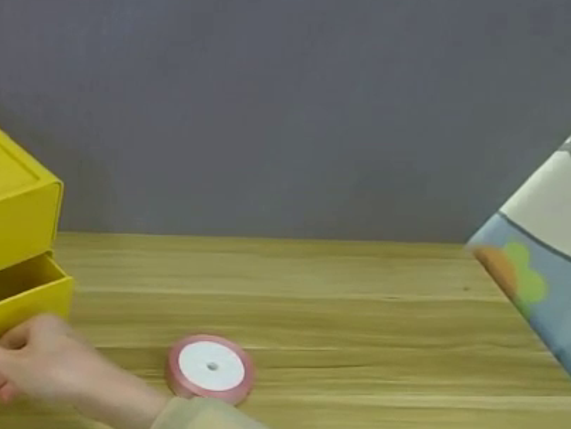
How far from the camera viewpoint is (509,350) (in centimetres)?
75.7

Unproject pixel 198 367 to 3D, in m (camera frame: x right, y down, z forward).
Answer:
(-0.073, 0.152, 0.574)

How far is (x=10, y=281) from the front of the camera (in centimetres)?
45.6

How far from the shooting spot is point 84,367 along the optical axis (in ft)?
1.212

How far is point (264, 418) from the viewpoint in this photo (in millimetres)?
576

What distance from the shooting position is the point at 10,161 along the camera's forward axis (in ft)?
1.380

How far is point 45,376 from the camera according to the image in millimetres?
364

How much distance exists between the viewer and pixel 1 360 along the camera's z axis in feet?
1.226

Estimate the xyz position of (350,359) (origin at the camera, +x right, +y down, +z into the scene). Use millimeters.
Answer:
(61, 156, 668)

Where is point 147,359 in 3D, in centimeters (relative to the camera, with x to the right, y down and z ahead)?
(-12.3, 15.1, 59.1)

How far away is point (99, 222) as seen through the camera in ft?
2.292

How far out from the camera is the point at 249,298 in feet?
2.296
